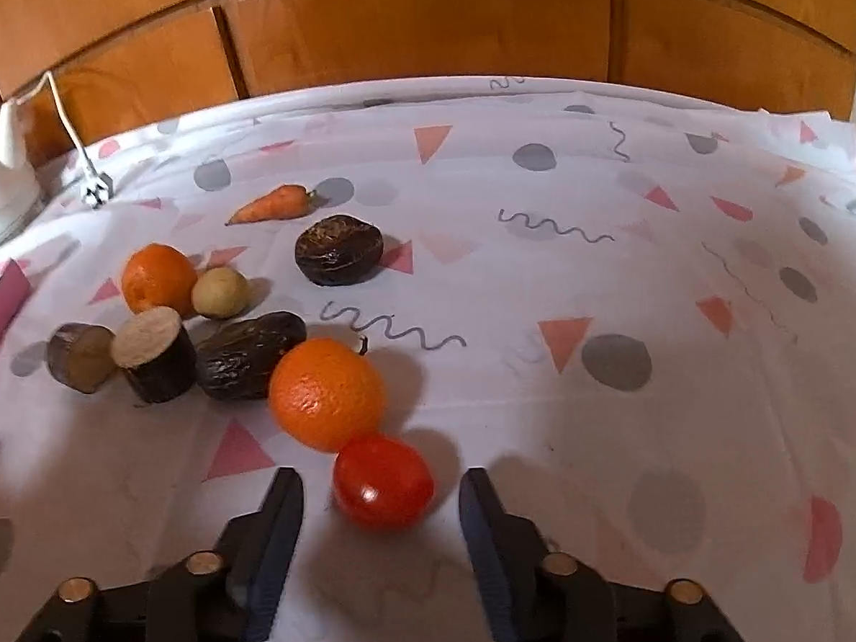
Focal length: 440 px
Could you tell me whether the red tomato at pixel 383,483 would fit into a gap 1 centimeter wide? no
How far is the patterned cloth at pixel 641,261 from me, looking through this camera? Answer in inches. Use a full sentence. The patterned cloth at pixel 641,261 lies at roughly 7.8 inches from the camera.
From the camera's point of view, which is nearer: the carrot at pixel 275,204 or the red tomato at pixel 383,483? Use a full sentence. Of the carrot at pixel 275,204 and the red tomato at pixel 383,483, the shallower in depth is the red tomato.
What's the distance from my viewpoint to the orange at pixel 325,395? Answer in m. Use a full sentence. Relative to the camera, the orange at pixel 325,395 sits at a depth of 0.132 meters.
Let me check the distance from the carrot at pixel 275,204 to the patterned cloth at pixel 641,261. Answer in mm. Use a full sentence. The real-world distance between the carrot at pixel 275,204 and the patterned cloth at pixel 641,261 is approximately 213 millimeters.
